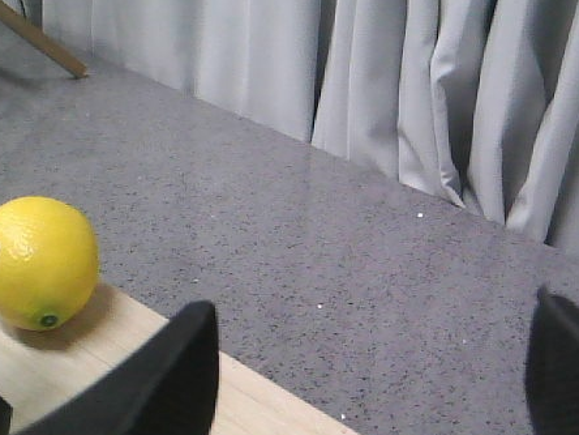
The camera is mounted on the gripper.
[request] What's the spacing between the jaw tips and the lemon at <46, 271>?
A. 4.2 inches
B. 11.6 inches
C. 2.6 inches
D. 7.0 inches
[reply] B
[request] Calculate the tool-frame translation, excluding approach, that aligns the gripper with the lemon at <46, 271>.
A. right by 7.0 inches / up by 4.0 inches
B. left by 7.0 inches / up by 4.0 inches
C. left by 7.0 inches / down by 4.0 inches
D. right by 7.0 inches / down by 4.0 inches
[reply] C
